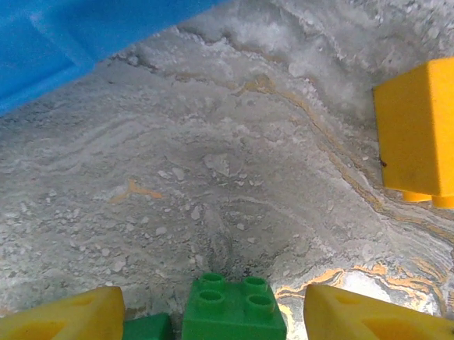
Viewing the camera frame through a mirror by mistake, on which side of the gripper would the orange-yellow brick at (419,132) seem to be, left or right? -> Left.
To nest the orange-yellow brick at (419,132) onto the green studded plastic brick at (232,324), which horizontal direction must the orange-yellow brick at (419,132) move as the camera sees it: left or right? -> Left.
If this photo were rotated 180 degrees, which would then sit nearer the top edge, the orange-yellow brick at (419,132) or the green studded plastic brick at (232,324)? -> The green studded plastic brick.
